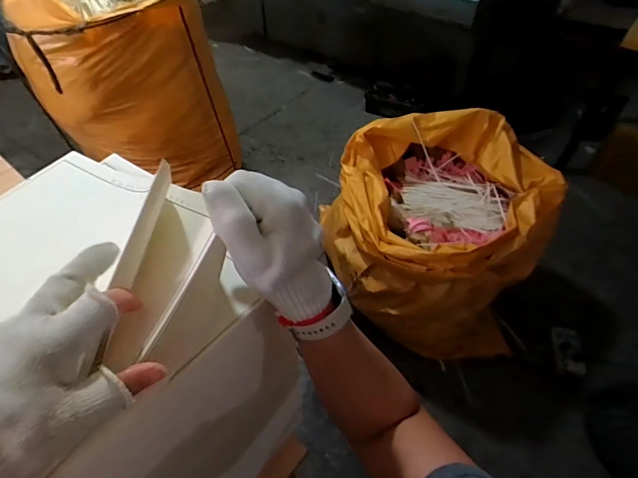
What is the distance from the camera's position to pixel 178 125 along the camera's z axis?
5.438 feet

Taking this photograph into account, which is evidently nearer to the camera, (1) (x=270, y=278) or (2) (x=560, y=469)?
(1) (x=270, y=278)

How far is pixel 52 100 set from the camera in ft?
4.817

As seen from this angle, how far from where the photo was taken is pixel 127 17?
4.248ft

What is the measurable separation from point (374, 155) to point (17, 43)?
132.8cm

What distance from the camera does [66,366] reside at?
21.7 centimetres

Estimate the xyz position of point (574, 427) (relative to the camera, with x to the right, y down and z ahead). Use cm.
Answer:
(76.1, 56.3, 114.8)

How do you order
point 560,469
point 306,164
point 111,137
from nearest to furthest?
point 560,469 < point 111,137 < point 306,164

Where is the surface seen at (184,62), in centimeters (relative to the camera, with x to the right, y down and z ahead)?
(-51.8, -67.8, 148.5)

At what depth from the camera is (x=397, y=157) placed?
1326 millimetres

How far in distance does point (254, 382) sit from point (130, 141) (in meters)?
1.549

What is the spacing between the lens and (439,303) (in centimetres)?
121.1

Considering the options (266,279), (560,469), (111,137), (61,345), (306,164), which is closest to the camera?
(61,345)

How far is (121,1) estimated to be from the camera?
1.283 metres

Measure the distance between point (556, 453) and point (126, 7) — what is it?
1.937 m

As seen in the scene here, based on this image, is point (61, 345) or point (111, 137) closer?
point (61, 345)

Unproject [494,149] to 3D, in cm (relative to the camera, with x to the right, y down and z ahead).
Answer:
(55.6, -28.4, 122.3)

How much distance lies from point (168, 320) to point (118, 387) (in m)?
0.050

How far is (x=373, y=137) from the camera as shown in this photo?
1300mm

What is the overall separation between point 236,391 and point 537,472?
1.243 meters

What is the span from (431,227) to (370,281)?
26.6 cm

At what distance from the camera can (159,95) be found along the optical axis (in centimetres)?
154.1

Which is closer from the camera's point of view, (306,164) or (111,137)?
(111,137)
